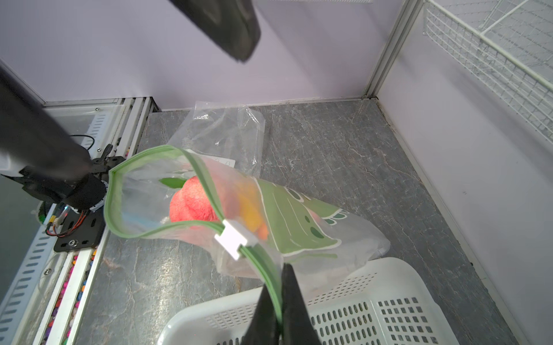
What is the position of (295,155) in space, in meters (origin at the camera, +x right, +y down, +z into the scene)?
(0.047, -0.031, 0.507)

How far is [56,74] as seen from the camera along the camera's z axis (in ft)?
1.68

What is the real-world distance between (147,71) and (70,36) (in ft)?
0.51

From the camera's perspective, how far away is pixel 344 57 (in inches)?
22.78

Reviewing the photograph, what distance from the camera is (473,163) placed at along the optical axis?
1.302 ft

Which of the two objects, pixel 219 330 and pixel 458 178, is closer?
pixel 219 330

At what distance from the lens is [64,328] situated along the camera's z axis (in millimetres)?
305

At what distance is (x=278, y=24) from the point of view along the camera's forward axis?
0.49m

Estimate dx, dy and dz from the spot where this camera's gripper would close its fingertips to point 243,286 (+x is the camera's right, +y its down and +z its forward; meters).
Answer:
(-0.062, 0.148, 0.250)

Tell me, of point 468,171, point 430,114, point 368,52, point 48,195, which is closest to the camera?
point 48,195

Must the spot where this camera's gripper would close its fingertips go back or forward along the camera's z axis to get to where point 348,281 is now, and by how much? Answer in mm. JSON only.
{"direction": "forward", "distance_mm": 189}

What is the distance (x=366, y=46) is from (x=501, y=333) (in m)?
0.65

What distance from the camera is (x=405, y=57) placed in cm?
54.3

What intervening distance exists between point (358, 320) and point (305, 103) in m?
0.56

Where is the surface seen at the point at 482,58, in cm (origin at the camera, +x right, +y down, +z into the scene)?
(25.7, -12.8, 24.2)

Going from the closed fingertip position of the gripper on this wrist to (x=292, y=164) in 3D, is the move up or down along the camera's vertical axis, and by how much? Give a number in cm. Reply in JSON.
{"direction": "up", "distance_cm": 5.8}

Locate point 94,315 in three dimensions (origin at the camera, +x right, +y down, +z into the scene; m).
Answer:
(-0.297, 0.223, 0.313)

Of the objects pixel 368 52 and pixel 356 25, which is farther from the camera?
pixel 368 52

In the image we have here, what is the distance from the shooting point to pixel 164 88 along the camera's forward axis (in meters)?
0.58

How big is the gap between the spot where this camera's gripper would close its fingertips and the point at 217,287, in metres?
0.31

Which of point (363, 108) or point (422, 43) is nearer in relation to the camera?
point (422, 43)

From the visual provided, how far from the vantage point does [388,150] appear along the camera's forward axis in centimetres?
53.2

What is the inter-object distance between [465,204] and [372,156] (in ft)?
0.69

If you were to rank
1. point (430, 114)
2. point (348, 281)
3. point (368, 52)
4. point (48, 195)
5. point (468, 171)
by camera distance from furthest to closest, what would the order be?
point (368, 52), point (430, 114), point (468, 171), point (48, 195), point (348, 281)

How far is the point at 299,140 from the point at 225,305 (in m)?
0.39

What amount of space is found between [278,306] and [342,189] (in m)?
0.42

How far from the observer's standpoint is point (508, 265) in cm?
35.2
